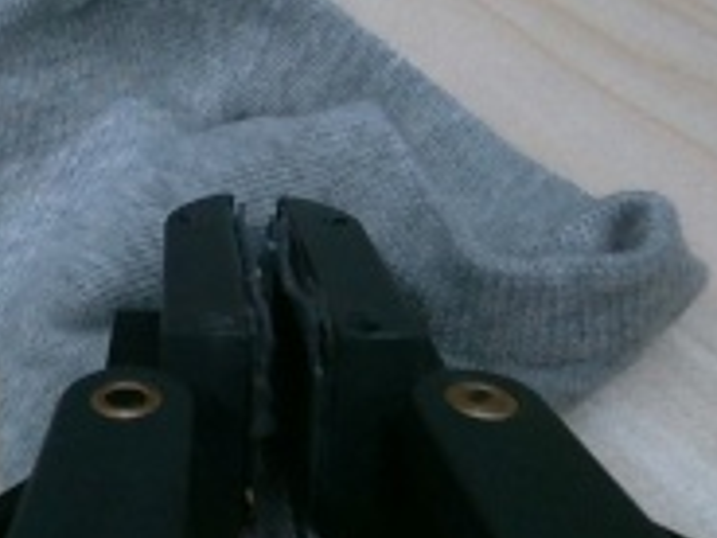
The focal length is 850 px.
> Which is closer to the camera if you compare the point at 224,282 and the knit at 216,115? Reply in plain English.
That's the point at 224,282.
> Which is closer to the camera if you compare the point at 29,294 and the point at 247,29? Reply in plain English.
That's the point at 29,294.
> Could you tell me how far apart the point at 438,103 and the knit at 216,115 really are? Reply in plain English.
That's roughly 3.2 cm.
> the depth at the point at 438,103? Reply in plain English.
Approximately 12.3 cm.
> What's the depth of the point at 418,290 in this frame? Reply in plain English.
Approximately 10.5 cm.
